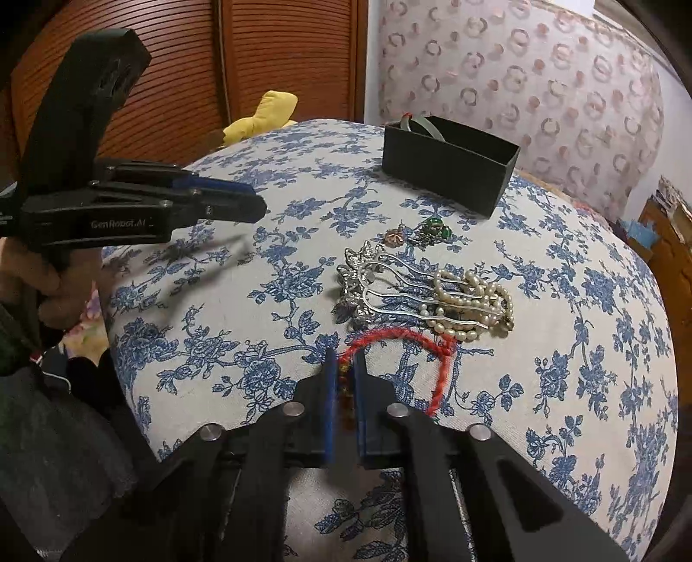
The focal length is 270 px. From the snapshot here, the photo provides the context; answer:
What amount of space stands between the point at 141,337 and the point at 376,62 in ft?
8.13

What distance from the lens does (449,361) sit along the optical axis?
131 millimetres

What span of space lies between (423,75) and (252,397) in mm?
2317

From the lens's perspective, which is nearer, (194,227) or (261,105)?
(194,227)

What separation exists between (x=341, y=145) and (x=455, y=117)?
6.250 ft

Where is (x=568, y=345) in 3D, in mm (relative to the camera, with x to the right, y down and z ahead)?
(153, 37, 131)

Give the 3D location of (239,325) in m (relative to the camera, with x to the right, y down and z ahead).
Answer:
(-0.061, 0.019, 0.145)

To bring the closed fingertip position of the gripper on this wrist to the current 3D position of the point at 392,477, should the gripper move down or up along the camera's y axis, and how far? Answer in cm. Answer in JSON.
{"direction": "down", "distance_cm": 4.4}

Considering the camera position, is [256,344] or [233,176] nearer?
[256,344]

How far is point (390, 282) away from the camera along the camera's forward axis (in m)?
0.17

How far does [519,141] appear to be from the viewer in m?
1.41

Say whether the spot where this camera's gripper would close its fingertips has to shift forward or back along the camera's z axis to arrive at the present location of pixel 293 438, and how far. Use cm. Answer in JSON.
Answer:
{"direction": "back", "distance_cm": 6.1}

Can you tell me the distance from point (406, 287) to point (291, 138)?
34.1cm

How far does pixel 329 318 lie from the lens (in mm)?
149

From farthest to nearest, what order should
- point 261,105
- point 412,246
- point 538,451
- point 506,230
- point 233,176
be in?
1. point 261,105
2. point 233,176
3. point 506,230
4. point 412,246
5. point 538,451

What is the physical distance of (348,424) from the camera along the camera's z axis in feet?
0.35

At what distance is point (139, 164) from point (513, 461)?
0.24 m

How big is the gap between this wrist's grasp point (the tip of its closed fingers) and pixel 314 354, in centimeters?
1.8

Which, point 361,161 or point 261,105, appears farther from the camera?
point 261,105

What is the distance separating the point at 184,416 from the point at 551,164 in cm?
223.7

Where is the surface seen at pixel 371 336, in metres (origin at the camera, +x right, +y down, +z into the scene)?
(0.014, 0.024, 0.141)

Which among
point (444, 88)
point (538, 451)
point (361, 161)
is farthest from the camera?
point (444, 88)

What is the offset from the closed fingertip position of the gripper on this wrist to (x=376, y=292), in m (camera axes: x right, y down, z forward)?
(0.018, -0.036, 0.031)

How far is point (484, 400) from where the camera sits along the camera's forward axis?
0.376ft

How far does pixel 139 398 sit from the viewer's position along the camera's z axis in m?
0.11

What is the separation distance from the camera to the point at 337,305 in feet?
0.51

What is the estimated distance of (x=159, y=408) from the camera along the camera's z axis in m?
0.11
